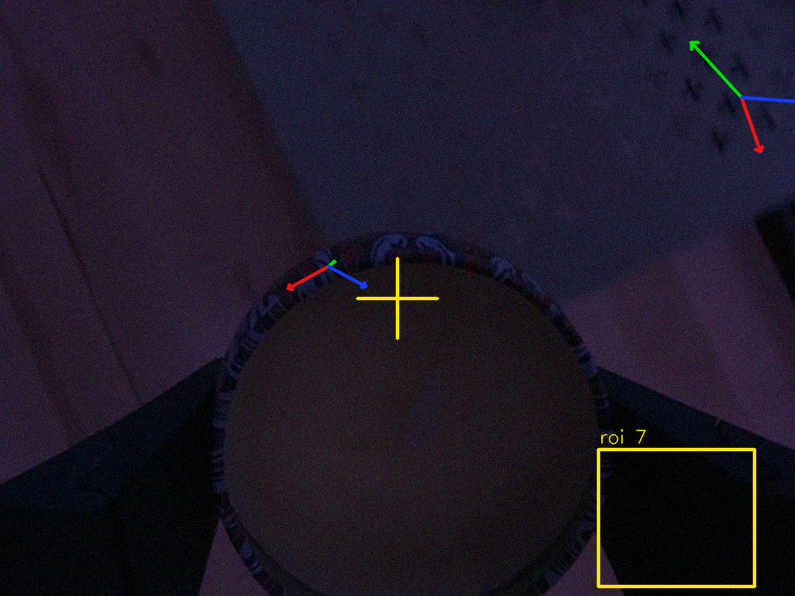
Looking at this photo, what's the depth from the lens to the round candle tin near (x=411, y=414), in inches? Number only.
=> 3.5
